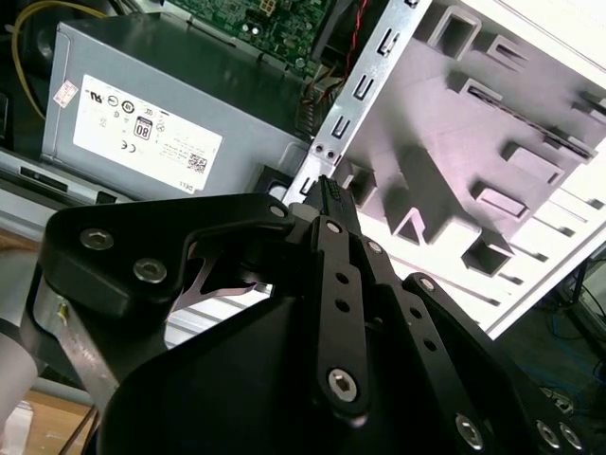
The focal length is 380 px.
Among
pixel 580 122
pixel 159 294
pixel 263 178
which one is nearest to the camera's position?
pixel 159 294

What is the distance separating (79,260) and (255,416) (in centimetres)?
4.3

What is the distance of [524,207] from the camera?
0.383 metres

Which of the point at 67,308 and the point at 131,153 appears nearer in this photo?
the point at 67,308

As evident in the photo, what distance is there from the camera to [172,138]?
0.692 ft

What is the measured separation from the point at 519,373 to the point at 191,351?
3.13 inches

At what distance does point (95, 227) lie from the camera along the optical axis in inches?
3.09

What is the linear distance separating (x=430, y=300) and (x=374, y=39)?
11.9 centimetres

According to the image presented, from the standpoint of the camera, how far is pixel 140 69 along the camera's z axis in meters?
0.192

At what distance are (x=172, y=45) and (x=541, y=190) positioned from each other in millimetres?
367

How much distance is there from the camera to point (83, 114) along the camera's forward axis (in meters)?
0.205

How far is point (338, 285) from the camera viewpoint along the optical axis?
90mm

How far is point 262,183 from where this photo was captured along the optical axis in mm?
212

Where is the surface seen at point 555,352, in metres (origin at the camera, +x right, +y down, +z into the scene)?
(1.152, 0.577, 1.683)

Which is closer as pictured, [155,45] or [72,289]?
[72,289]

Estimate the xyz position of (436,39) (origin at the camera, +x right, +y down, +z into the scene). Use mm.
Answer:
(112, -155, 310)

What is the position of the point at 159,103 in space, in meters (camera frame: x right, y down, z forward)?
(-0.077, -0.065, 0.201)

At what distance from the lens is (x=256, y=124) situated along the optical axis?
0.205 meters

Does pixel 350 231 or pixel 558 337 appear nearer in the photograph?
pixel 350 231

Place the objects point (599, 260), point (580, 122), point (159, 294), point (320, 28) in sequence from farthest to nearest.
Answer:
point (599, 260), point (580, 122), point (320, 28), point (159, 294)

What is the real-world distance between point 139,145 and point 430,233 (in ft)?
0.639

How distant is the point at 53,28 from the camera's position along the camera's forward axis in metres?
0.322

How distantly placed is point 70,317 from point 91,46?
0.169 meters
